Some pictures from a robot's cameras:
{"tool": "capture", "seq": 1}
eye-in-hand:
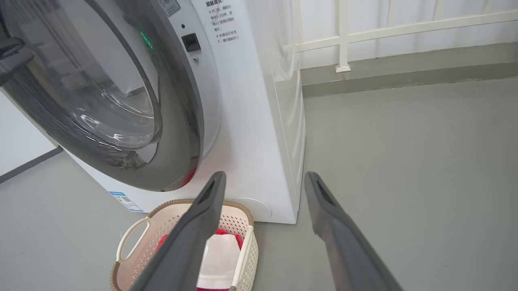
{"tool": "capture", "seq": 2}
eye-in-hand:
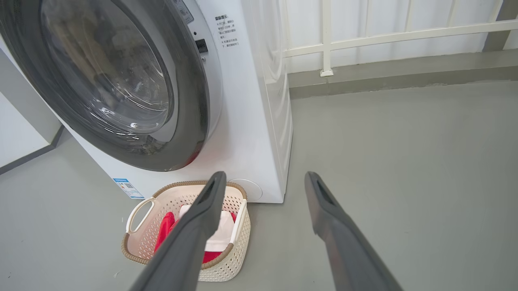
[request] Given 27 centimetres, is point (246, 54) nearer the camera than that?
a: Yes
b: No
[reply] b
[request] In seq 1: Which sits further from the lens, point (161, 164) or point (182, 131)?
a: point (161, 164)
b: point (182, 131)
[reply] a
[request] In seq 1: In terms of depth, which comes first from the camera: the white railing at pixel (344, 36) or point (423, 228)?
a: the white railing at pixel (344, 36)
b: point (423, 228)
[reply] b
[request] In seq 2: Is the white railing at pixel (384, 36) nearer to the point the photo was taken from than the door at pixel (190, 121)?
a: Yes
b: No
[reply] b
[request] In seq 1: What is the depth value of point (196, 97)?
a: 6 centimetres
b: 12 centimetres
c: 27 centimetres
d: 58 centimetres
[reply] c
